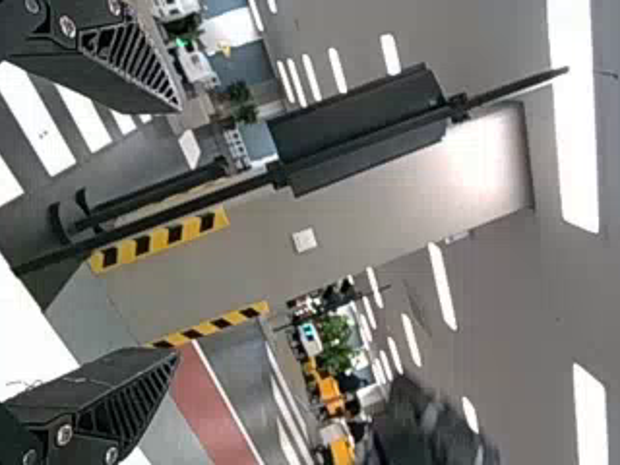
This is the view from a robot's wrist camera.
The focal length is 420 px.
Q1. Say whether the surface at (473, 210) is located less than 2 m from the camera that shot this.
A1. No

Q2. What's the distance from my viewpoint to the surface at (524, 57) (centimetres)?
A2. 231 cm

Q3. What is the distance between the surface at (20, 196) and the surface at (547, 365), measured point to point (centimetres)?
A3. 373 cm

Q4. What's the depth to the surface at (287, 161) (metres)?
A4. 1.63 m

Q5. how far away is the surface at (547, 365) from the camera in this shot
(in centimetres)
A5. 329 cm

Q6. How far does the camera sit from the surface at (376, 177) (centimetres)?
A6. 247 cm

